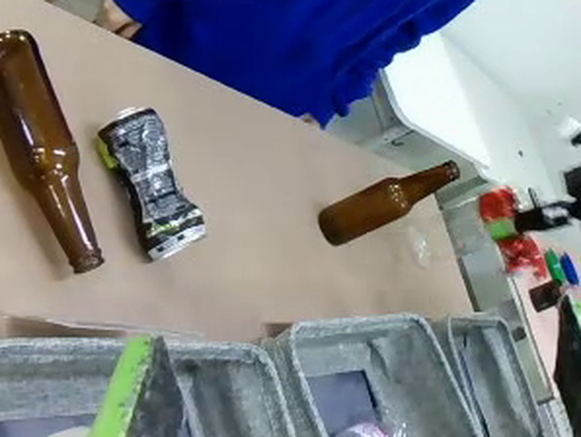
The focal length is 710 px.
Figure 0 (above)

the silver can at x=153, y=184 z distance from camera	24.0 in.
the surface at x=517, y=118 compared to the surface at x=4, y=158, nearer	The surface at x=4, y=158.
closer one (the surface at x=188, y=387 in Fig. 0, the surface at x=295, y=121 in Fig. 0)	The surface at x=188, y=387 in Fig. 0.
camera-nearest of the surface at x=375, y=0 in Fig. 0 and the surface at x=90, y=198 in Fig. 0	The surface at x=90, y=198 in Fig. 0.
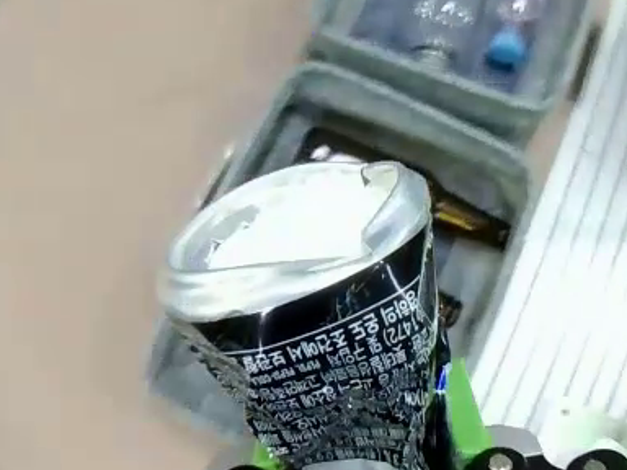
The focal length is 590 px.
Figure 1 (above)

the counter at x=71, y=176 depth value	20.3 in.
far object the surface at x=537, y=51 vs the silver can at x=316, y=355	The surface at x=537, y=51.
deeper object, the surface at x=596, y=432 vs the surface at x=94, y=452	The surface at x=596, y=432.
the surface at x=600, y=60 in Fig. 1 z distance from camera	27.8 in.
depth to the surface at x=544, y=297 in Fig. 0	80.7 in.
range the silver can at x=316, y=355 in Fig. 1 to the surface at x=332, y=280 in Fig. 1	0.6 in.
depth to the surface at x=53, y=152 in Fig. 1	20.4 in.
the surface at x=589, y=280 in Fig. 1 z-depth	25.6 in.
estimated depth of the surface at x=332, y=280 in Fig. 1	3.8 in.
